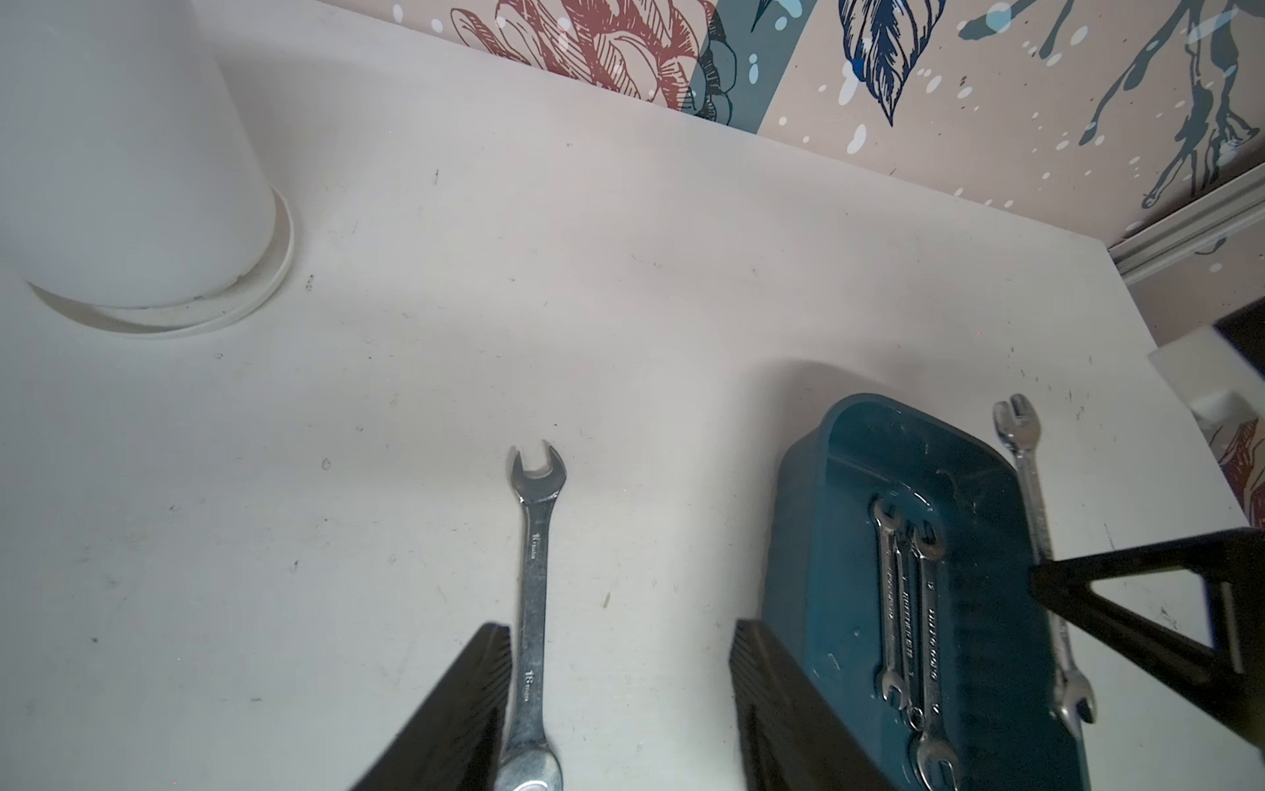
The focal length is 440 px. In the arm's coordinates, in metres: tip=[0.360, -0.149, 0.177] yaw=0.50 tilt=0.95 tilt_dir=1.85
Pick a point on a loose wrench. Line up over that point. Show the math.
Loose wrench: at (530, 581)
Where the gripper would land: (536, 625)
Gap right in the image ≈ -0.006 m
Gap up in the image ≈ 0.020 m
Image right, in the arm's axes = (cos(yaw), sin(yaw)) = (cos(0.50), sin(0.50)) = (0.878, 0.479)
Image up, in the arm's axes = (-sin(yaw), cos(yaw)) = (-0.479, 0.878)
Move = gap right * image right + gap up * image up = -0.006 * (0.878, 0.479) + 0.020 * (-0.479, 0.878) = (-0.015, 0.015) m
Target = tip + move = (0.360, -0.149) + (-0.015, 0.015) = (0.345, -0.134) m
Length of the move = sqrt((-0.015)^2 + 0.015^2) = 0.021 m
Lined up before the move (within 0.02 m)? 0.021 >= 0.02, so no
